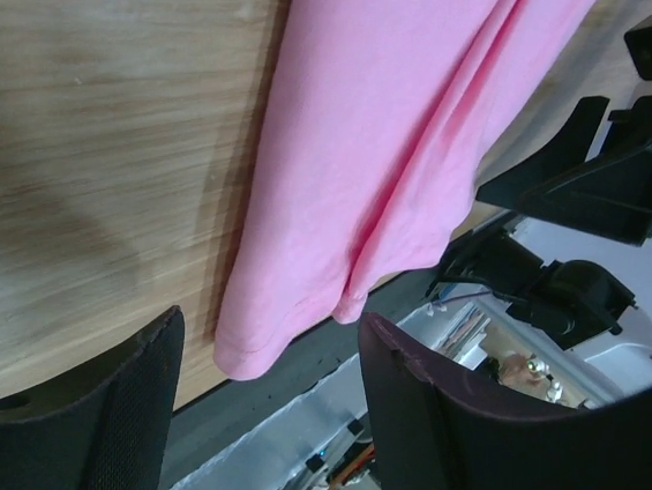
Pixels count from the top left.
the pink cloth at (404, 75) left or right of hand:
Right.
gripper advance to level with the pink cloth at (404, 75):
0.074 m.
